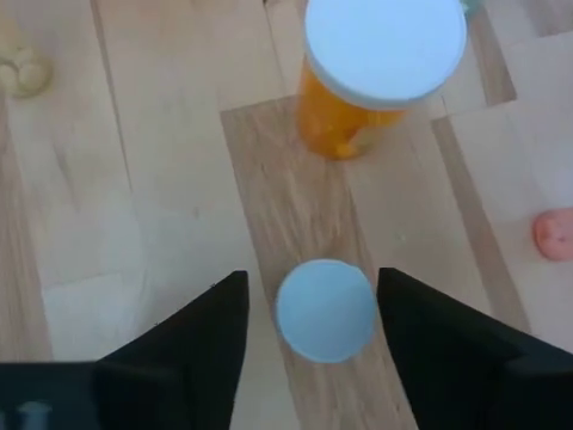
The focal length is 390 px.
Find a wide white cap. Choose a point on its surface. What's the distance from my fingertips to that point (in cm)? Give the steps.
Where the fingertips would meet: at (312, 286), depth ≈ 11.0 cm
Wide white cap: at (384, 43), depth ≈ 10.5 cm
Ahead = object depth - fingertip depth = 10.5 - 11.0 = -0.5 cm
Right of the fingertips ≈ 2.0 cm
Down from the fingertips ≈ -6.7 cm
Total distance = sqrt(ahead^2 + right^2 + down^2) = sqrt((-0.5)^2 + 2.0^2 + (-6.7)^2) = 7.0 cm
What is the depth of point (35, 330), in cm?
15.2
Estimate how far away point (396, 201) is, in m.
0.165
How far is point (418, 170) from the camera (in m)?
0.167
